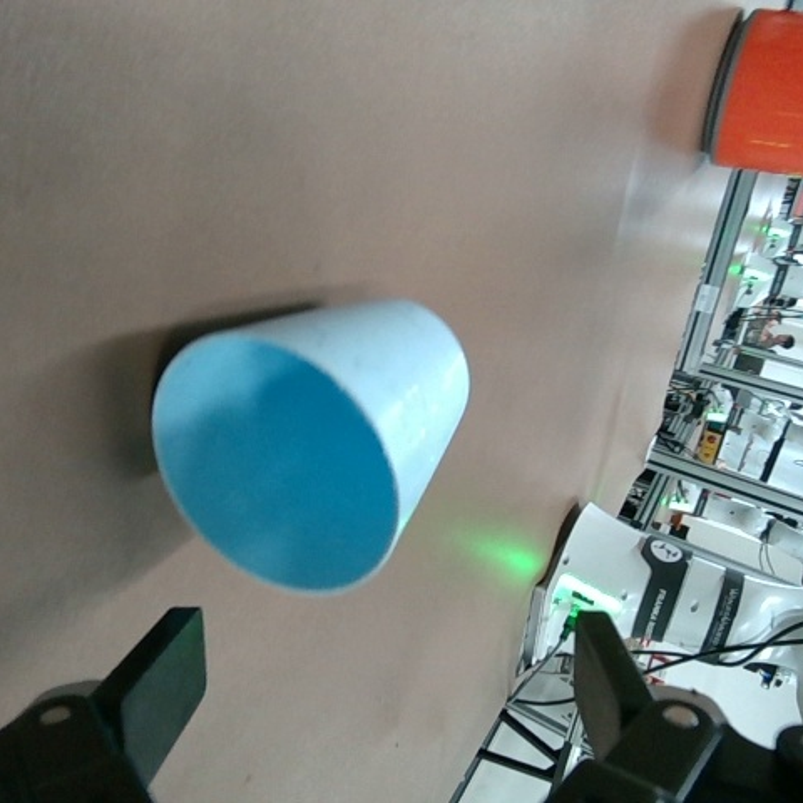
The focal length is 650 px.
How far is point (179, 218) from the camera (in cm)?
16.3
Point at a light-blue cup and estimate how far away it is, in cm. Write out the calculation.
Location: (303, 427)
Edges: (297, 314), (337, 591)
Apparent span = sqrt((337 - 297)^2 + (591 - 314)^2) = 280 px
Actual span: about 7.5 cm
Depth = focal length * actual span / apparent span = 650 * 7.5 / 280 = 17.4 cm
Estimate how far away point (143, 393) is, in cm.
16.9
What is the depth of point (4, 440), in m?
0.141
